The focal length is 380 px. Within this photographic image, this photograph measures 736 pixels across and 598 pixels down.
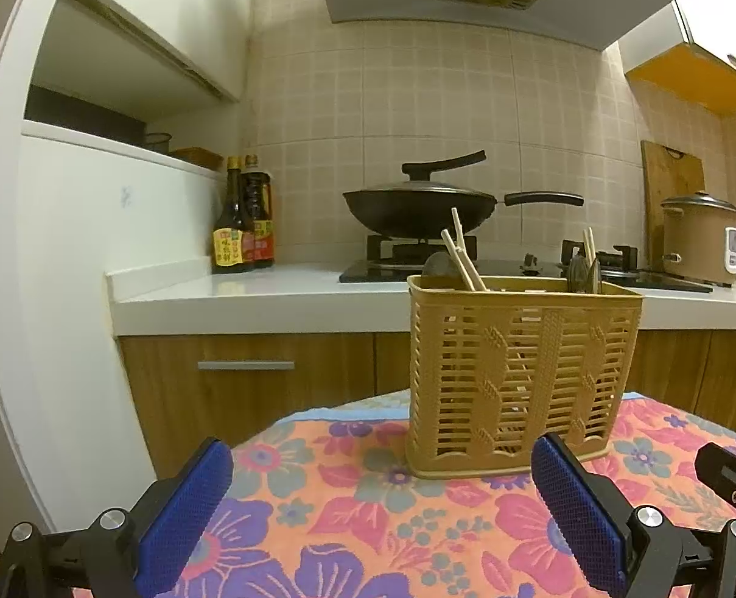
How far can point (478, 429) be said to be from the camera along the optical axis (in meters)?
0.252

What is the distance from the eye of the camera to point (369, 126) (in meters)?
0.977

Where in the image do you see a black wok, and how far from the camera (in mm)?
(419,207), 639 mm

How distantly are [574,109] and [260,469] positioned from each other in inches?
48.38

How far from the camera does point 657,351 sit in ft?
1.505

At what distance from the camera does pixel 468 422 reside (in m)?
0.253

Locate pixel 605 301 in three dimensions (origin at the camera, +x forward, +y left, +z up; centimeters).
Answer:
(23.2, -17.1, 0.2)

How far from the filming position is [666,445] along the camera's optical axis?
0.836ft

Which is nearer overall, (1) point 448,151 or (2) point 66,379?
(2) point 66,379

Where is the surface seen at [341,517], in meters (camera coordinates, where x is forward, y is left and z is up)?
(0.219, 0.019, -0.145)

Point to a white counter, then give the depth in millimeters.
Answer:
(260, 292), 476 millimeters

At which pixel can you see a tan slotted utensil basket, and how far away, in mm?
[523, 377], 243 mm

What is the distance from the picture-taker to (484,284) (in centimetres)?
30.0

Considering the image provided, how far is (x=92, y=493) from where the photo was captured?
1.209 feet

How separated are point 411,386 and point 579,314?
0.134 metres

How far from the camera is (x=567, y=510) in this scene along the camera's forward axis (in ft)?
0.239

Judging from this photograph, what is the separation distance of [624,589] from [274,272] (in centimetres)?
77.9

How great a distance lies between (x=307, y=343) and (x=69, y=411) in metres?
0.348

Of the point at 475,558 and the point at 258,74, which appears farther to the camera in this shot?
the point at 258,74

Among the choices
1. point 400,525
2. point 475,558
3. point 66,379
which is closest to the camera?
point 475,558
